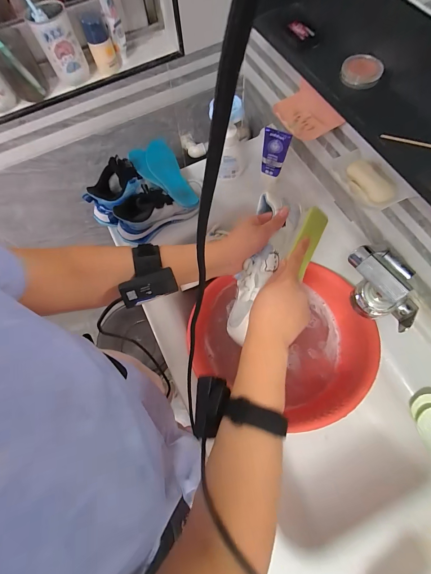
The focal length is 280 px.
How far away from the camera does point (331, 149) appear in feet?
1.96

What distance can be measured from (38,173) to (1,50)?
255 mm

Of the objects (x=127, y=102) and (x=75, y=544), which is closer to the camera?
(x=75, y=544)

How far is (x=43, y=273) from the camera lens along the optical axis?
0.31 meters

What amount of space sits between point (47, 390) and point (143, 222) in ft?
1.34

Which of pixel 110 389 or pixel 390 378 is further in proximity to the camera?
pixel 390 378

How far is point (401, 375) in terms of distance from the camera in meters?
0.55

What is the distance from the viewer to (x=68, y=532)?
0.18 m

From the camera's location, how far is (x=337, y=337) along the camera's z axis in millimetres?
610

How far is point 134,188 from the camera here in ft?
2.02

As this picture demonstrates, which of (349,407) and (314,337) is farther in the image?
(314,337)

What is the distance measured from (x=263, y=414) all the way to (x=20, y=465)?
0.21 meters

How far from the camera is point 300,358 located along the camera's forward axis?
0.59 metres

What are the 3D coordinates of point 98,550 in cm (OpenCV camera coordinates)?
(-7.9, 17.9, 18.7)

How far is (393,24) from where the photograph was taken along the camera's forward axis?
41.3 cm

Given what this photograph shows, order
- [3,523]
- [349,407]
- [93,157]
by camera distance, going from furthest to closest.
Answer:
[93,157]
[349,407]
[3,523]

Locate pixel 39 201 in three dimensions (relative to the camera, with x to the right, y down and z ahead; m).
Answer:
(-0.508, -0.245, 0.793)

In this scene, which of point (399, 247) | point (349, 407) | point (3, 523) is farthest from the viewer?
point (399, 247)

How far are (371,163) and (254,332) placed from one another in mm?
394

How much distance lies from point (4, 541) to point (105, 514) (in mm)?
72

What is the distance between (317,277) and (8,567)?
59.6 centimetres

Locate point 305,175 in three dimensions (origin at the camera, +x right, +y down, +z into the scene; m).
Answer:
(0.222, -0.276, 0.678)

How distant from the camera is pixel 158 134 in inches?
30.83
